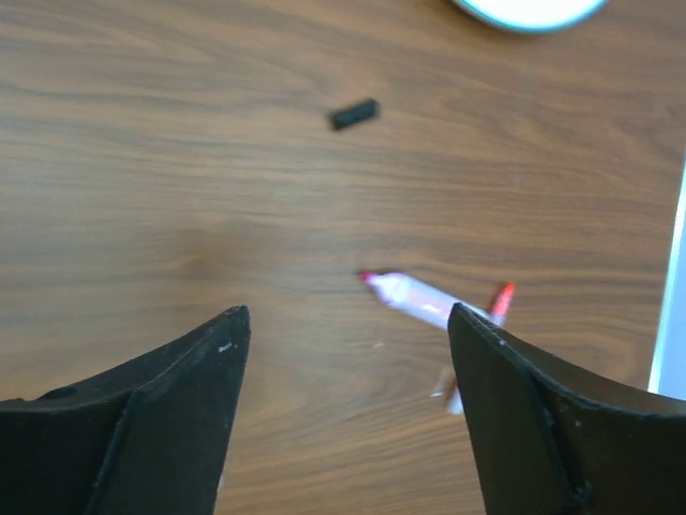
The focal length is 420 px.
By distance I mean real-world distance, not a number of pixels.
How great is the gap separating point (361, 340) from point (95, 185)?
18.6 cm

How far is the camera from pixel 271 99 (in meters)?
0.254

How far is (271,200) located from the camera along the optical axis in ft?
0.855

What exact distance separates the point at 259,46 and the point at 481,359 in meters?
0.225

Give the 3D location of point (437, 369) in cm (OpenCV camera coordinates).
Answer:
(6.4, 7.8, 31.2)

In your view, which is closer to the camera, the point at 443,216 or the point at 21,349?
the point at 21,349

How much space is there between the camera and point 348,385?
29.0 centimetres

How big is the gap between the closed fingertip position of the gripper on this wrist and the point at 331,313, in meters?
0.133

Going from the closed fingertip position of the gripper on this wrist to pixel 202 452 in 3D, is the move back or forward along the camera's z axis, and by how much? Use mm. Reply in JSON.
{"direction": "back", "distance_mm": 45}

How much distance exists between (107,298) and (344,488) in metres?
0.202

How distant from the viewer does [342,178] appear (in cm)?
27.3

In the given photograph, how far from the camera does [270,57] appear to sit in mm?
251

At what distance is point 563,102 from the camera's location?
0.324 meters

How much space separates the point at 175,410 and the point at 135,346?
180 mm

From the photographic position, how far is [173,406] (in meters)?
0.087

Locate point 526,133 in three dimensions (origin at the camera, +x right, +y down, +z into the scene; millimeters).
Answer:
(132, -98, 316)

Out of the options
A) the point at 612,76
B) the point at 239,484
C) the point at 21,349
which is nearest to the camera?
the point at 21,349

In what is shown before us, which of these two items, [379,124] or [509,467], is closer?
[509,467]

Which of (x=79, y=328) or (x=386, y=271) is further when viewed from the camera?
(x=386, y=271)

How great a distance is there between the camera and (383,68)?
0.900 feet

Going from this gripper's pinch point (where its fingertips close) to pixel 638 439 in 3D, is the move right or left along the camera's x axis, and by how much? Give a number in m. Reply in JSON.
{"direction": "right", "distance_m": 0.036}

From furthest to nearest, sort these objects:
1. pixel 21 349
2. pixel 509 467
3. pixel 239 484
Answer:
pixel 239 484
pixel 21 349
pixel 509 467

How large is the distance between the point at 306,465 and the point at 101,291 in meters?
0.172

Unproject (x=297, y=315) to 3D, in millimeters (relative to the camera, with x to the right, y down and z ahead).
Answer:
(-35, 33, 273)

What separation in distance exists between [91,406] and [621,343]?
420 mm

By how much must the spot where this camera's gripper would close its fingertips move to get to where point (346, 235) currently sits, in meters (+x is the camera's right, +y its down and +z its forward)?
(-0.002, -0.037, 0.129)

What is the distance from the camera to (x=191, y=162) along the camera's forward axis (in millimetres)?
243
